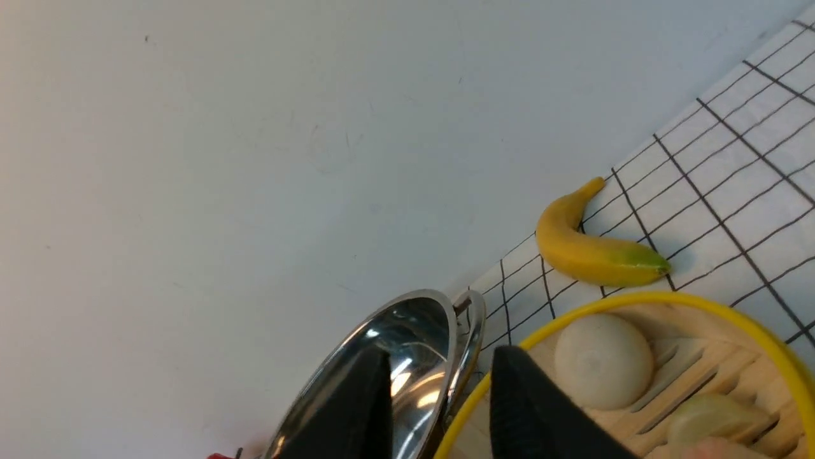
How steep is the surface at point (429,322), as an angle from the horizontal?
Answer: 62°
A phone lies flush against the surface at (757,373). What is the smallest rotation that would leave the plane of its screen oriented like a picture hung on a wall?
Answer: 86°
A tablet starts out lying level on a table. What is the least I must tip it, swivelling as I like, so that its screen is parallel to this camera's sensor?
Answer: 75°
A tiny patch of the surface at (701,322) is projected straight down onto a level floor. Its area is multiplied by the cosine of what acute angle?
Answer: 90°
